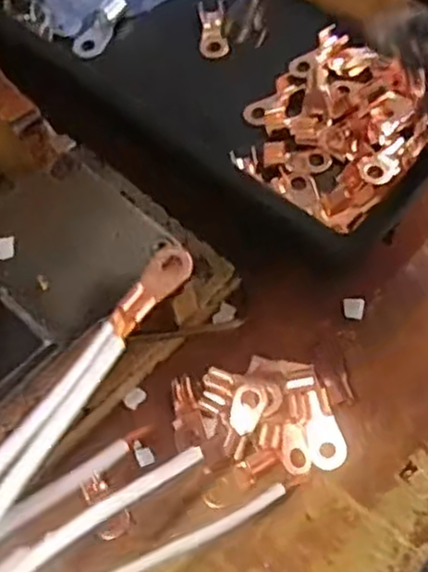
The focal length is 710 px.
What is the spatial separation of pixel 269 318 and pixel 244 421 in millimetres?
67

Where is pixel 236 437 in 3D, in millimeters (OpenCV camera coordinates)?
(12, 78, 362)

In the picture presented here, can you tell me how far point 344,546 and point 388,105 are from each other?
10.27 inches

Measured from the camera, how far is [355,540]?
339 millimetres

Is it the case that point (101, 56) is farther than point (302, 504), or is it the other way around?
point (101, 56)

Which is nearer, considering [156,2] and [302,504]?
[302,504]

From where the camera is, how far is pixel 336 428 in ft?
1.185

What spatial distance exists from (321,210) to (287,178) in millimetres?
32

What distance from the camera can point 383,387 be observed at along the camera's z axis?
14.67 inches

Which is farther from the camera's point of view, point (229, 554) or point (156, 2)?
point (156, 2)

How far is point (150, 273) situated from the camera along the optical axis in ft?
1.063

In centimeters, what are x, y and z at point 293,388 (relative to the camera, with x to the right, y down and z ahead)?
(4.1, 5.3, 36.4)

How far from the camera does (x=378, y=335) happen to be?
0.390 meters

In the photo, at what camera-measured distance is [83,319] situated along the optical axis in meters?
0.317

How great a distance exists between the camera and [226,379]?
37.1cm

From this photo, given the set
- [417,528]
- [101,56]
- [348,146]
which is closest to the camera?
[417,528]

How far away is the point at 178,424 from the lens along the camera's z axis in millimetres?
373

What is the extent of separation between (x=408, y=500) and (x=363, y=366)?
0.075 metres

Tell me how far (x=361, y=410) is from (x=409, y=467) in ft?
0.125

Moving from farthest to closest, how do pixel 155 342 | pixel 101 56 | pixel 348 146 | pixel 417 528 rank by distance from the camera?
1. pixel 101 56
2. pixel 348 146
3. pixel 155 342
4. pixel 417 528

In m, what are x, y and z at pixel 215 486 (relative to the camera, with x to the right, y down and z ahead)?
(0.001, 0.102, 0.356)

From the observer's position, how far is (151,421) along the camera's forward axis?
1.236ft

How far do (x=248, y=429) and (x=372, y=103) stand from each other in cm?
21.6
